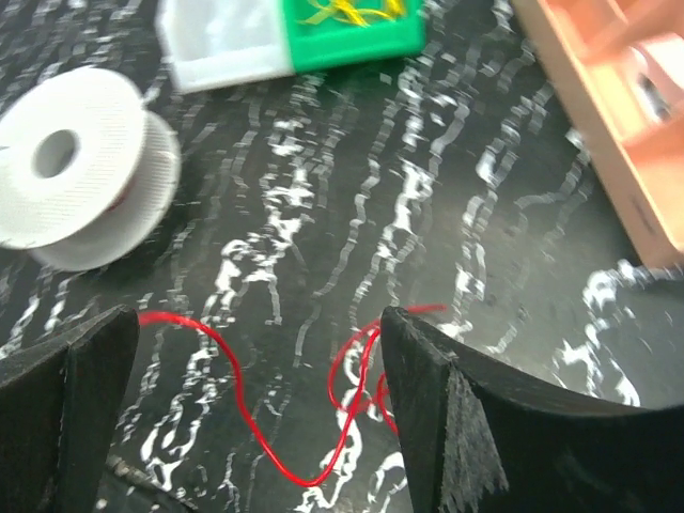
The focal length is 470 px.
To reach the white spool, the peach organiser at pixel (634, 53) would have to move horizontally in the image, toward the left.
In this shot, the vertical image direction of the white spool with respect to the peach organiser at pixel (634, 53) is down.
